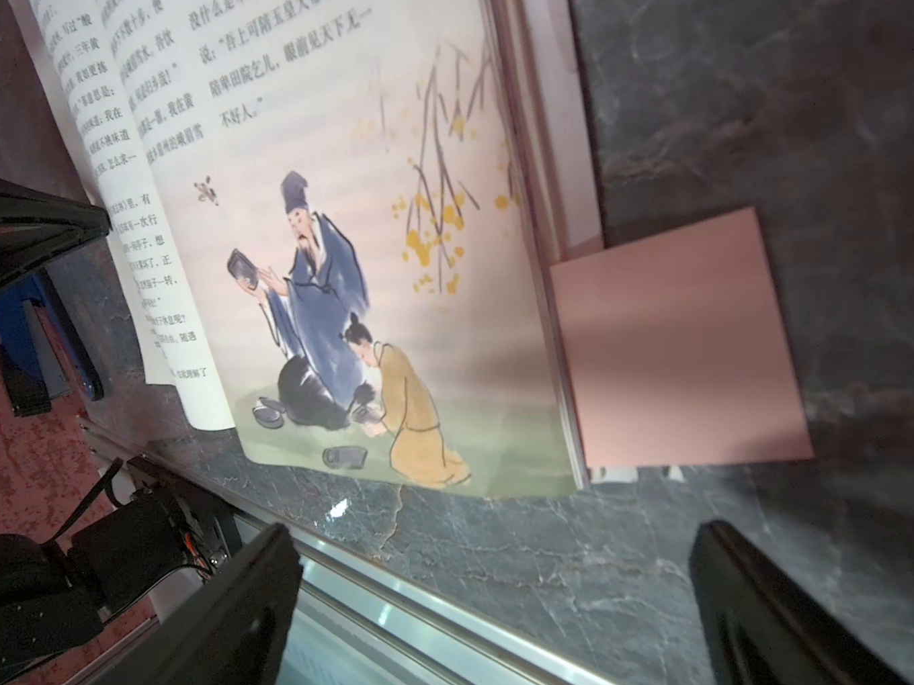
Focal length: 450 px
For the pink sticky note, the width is 2.0 inches.
